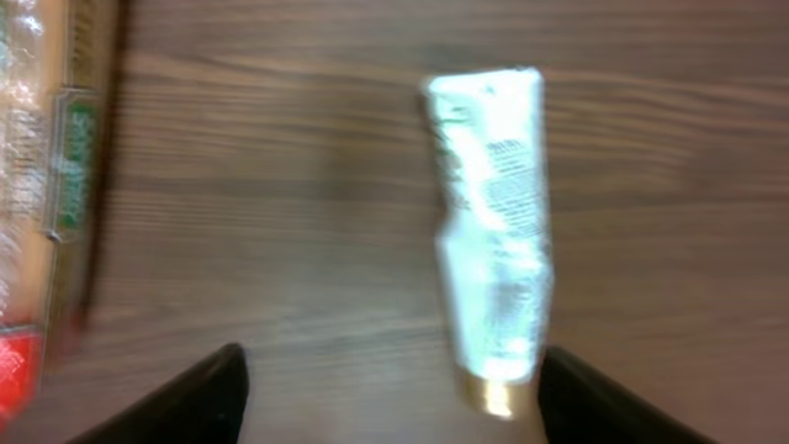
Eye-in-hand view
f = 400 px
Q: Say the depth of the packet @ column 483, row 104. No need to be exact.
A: It's 0.23 meters away.
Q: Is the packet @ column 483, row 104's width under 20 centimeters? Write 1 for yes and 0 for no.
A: 1
